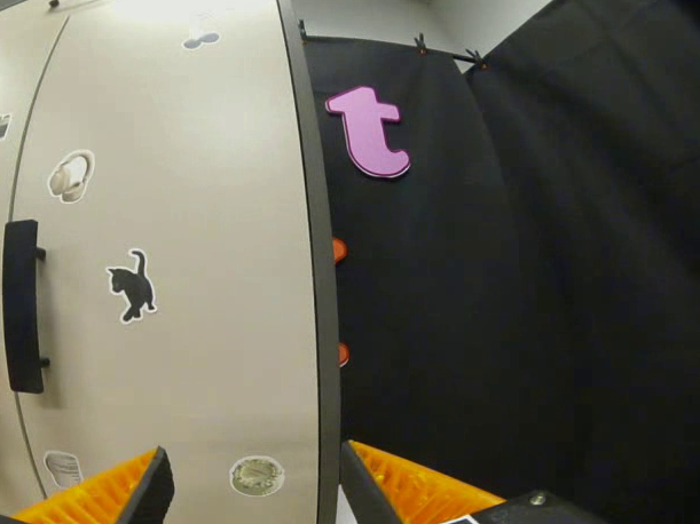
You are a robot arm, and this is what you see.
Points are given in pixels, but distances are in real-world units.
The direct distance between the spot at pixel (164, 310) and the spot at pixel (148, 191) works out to 10.0 centimetres.
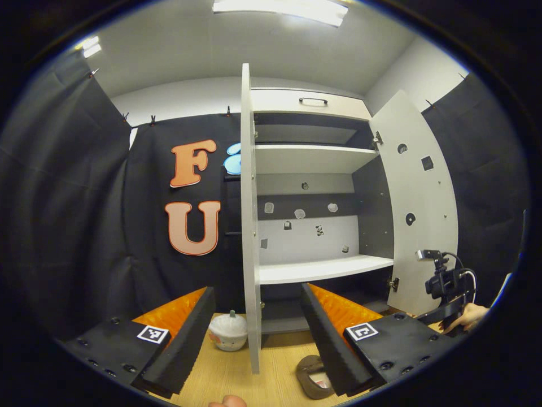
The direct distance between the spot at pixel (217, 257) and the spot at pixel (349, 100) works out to 104.2 centimetres.
